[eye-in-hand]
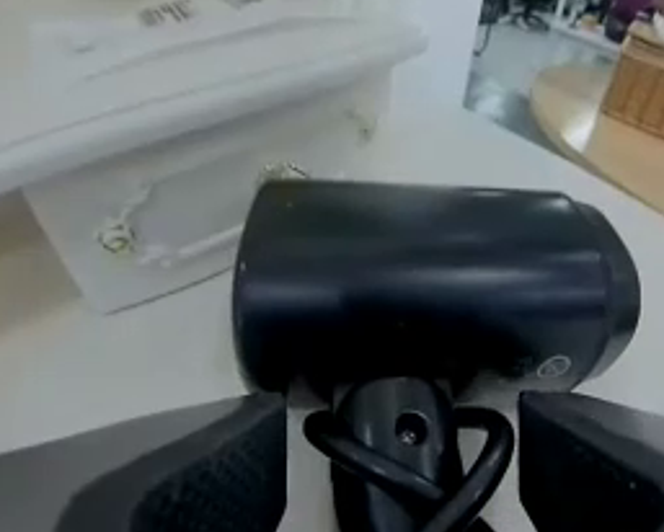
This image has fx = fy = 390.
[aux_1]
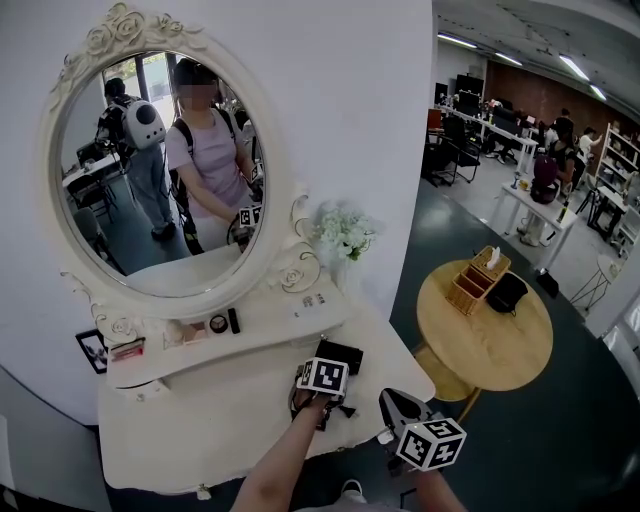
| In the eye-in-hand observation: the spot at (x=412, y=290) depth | 10.3cm |
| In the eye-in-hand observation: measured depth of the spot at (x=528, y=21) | 340.2cm |
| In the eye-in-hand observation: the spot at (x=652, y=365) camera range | 14.3cm |
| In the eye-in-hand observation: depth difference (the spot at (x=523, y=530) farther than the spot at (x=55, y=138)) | 2.2cm |
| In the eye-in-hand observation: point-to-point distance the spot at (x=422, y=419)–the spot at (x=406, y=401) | 0.7cm |
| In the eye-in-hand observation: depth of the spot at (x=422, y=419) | 10.7cm |
